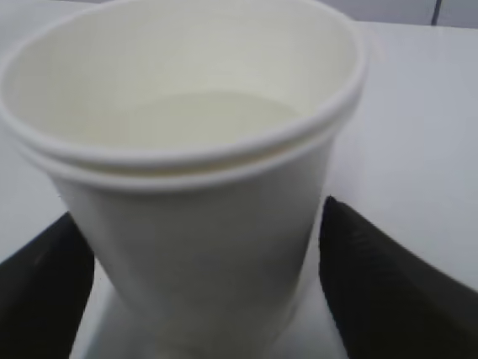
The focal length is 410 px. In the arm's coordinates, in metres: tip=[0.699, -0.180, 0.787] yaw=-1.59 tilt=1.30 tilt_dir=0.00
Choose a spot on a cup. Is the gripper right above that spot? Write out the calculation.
Cup: pixel (144, 101)
Spot straight below the gripper: (211, 279)
Gap right in the picture: about -0.018 m
Gap up in the picture: about 0.029 m
Picture right, in the arm's axes = (cos(yaw), sin(yaw)) = (cos(-1.59), sin(-1.59)) = (-0.019, -1.000)
Picture up, in the arm's axes = (-sin(yaw), cos(yaw)) = (1.000, -0.019)
Move = gap right * picture right + gap up * picture up = -0.018 * (-0.019, -1.000) + 0.029 * (1.000, -0.019) = (0.029, 0.017) m
Goal = tip + move = (0.699, -0.180) + (0.029, 0.017) = (0.728, -0.163) m
Length of the move = sqrt(0.029^2 + 0.017^2) = 0.034 m
Lined up (within 0.02 m)? 0.034 >= 0.02, so no
